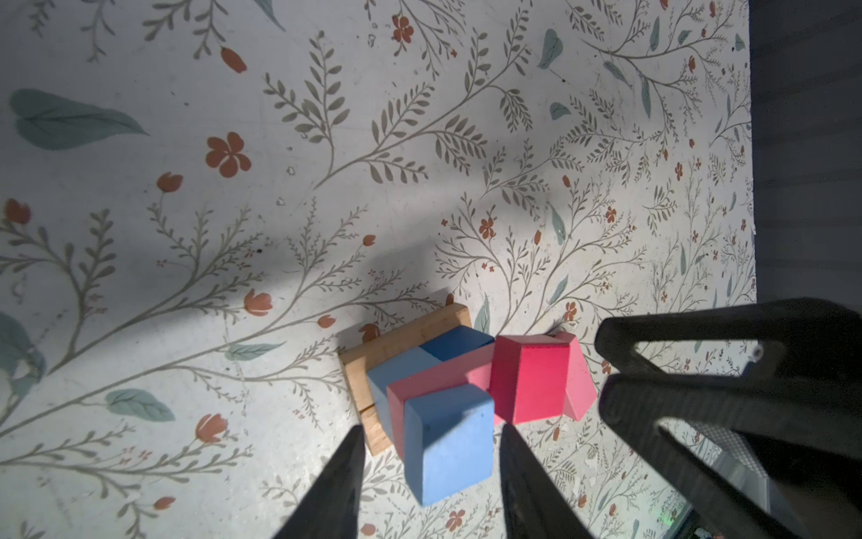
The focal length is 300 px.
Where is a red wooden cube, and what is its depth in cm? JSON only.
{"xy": [531, 358], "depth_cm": 11.9}
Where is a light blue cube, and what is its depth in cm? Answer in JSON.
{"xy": [447, 418], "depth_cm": 10.2}
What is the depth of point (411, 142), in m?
0.169
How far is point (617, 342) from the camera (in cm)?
12.9
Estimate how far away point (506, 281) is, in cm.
21.1
